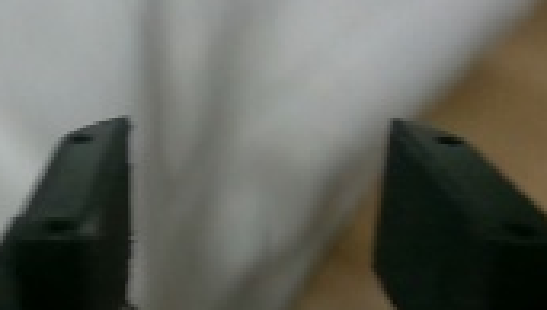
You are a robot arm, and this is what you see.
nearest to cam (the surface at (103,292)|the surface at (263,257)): The surface at (103,292).
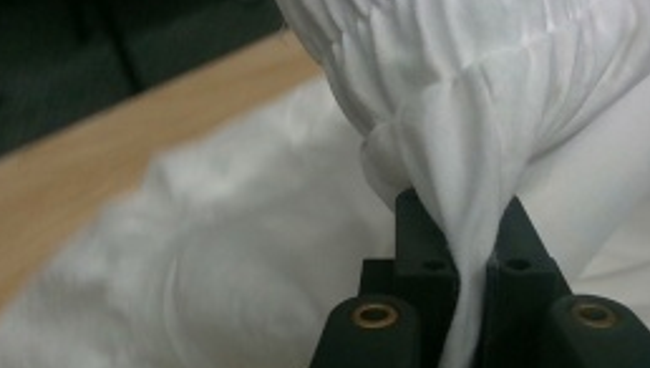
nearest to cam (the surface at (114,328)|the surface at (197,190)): The surface at (114,328).
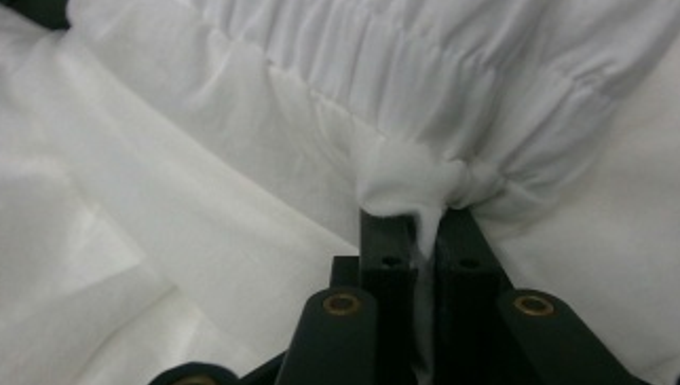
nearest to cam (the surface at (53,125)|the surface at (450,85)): The surface at (450,85).
